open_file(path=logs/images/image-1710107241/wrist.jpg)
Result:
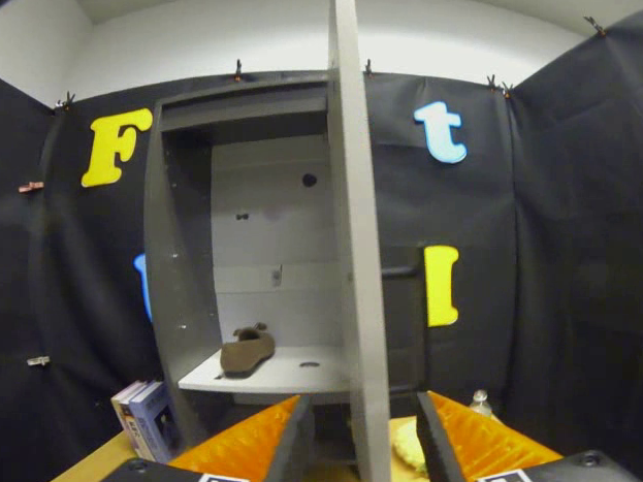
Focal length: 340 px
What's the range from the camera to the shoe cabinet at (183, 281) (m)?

0.645 m.

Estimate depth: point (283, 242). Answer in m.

0.828 m.

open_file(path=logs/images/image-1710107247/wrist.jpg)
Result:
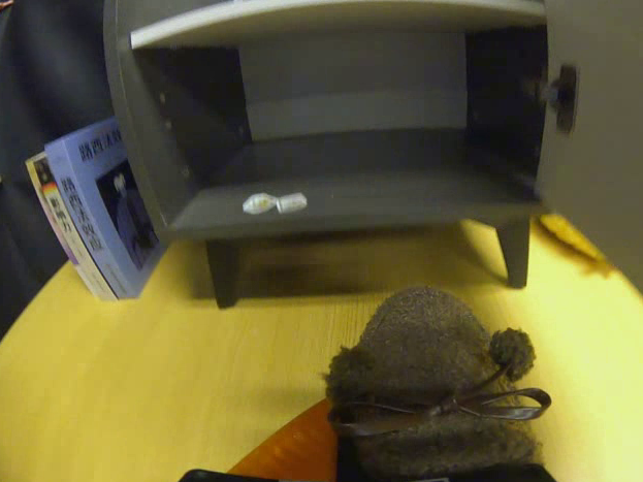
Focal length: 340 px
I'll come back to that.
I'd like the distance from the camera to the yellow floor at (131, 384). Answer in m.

0.285 m.

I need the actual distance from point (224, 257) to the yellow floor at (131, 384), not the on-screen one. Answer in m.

0.195 m.

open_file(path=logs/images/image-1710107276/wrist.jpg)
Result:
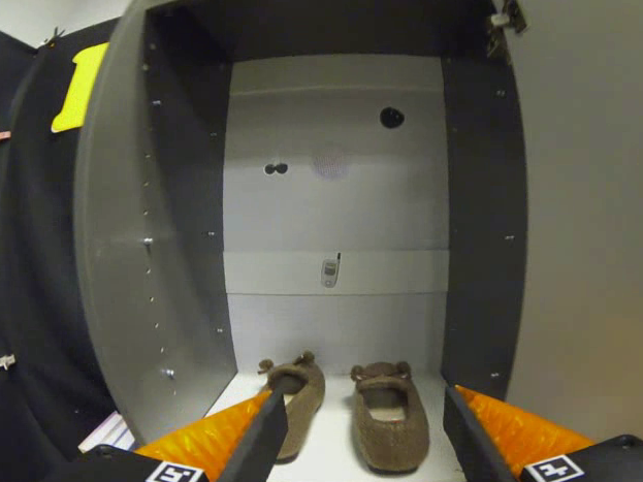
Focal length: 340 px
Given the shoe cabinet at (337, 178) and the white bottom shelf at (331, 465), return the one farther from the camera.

The shoe cabinet.

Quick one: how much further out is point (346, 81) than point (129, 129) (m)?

0.208 m.

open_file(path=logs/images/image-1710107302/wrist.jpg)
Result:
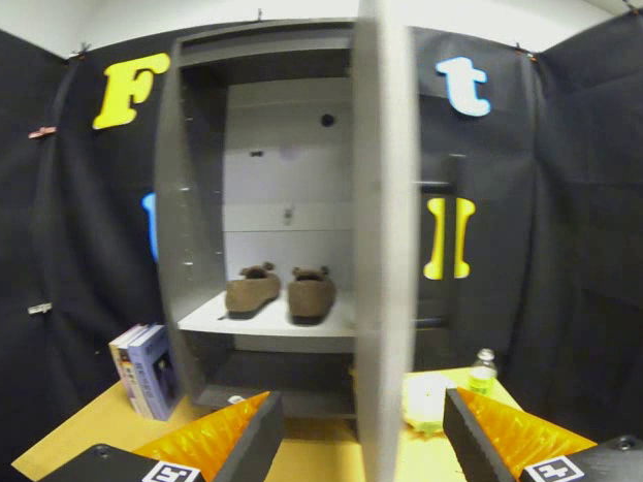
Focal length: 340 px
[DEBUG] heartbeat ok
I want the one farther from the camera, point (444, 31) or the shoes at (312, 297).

Point (444, 31).

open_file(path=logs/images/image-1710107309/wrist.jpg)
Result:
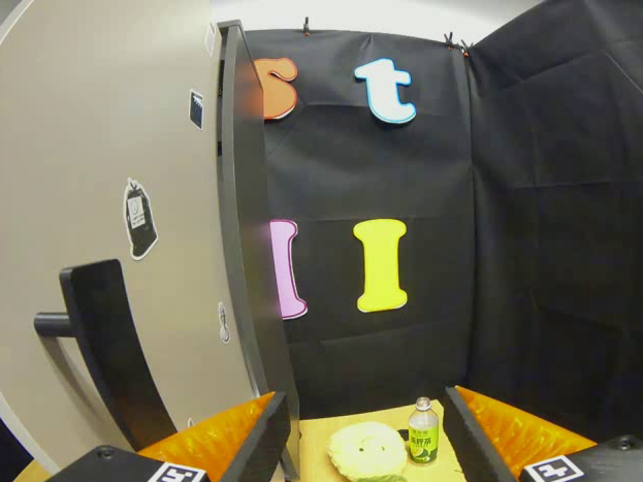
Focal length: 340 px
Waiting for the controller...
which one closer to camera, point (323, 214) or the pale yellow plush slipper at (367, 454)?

The pale yellow plush slipper at (367, 454).

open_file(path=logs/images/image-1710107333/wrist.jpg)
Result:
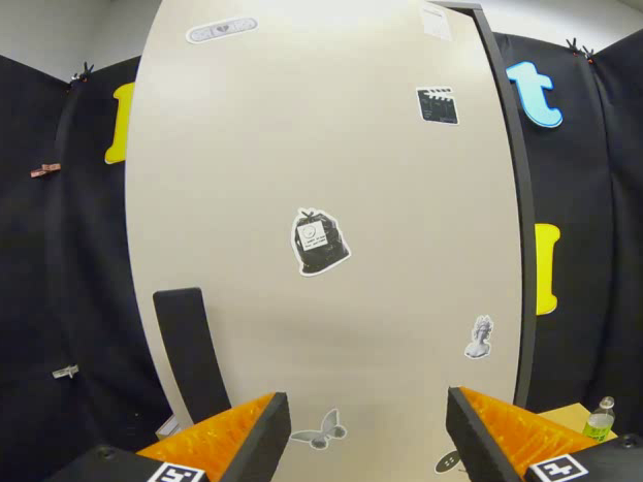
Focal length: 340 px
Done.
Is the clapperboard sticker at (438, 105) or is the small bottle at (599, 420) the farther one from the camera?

The small bottle.

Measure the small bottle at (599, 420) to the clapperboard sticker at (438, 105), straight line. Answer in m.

0.686 m.

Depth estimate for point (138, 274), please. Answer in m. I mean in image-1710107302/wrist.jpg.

0.975 m.

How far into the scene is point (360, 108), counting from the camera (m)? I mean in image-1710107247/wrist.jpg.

0.485 m.

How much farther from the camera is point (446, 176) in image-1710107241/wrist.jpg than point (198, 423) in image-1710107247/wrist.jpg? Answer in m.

0.822 m.

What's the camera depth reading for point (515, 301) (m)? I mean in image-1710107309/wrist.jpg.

0.837 m.

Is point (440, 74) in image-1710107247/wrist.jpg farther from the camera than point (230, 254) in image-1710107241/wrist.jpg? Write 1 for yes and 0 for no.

0

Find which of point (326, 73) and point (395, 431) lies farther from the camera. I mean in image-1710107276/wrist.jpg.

Point (326, 73).

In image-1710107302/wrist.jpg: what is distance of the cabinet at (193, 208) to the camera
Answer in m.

0.666 m.

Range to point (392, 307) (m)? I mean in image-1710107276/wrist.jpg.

0.500 m.

